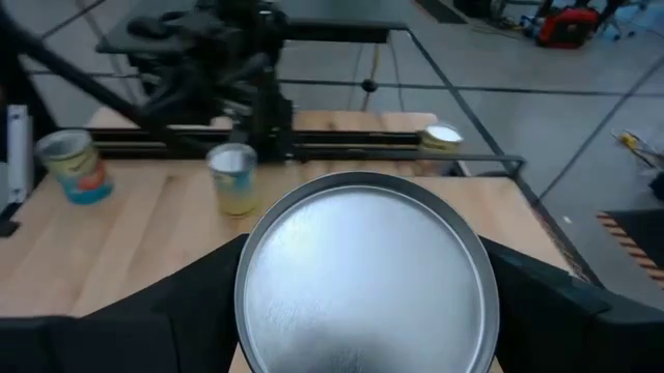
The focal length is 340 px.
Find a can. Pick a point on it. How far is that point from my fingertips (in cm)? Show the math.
Where the fingertips would meet: at (363, 245), depth ≈ 10.9 cm
Can: at (65, 150), depth ≈ 47.2 cm
Ahead = object depth − fingertip depth = 47.2 − 10.9 = 36.3 cm
Right of the fingertips ≈ -38.4 cm
Down from the fingertips ≈ -7.2 cm
Distance = √(ahead² + right² + down²) = √(36.3² + (-38.4)² + (-7.2)²) = 53.3 cm
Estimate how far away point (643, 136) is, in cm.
244.4
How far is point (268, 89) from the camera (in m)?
0.532
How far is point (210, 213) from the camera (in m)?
0.531
